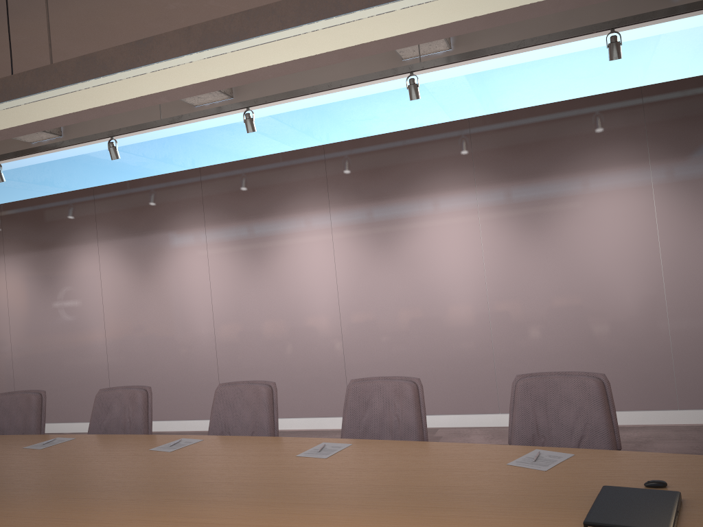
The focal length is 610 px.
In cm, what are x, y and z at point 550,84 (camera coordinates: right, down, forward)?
(199, -178, 607)

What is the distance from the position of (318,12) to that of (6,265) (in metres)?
7.49

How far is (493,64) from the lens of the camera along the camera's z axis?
247 inches

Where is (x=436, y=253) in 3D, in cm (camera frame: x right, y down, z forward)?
(85, -10, 612)

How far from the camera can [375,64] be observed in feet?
20.8

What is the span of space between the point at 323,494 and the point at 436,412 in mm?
4047

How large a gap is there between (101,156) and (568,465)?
7298 millimetres

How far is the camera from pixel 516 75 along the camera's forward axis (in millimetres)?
6185

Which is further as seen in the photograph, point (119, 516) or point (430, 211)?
point (430, 211)

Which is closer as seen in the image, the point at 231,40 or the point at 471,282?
the point at 231,40

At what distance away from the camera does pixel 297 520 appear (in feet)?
6.60

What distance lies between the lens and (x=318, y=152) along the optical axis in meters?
6.56

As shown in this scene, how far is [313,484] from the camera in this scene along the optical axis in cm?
237

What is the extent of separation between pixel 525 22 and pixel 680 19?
141 centimetres

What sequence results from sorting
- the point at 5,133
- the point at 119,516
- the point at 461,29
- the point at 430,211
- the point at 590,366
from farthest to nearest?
the point at 430,211, the point at 590,366, the point at 5,133, the point at 461,29, the point at 119,516

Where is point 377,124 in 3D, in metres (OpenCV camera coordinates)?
(0.29, -1.52, 6.68)

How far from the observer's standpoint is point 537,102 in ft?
20.1

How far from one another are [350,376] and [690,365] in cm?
320

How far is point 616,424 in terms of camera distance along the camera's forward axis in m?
2.93

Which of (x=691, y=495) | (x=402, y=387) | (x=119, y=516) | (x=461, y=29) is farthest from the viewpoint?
(x=461, y=29)

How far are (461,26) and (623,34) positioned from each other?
2.80 meters

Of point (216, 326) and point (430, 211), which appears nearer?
point (430, 211)

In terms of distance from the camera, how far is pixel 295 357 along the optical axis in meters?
6.64
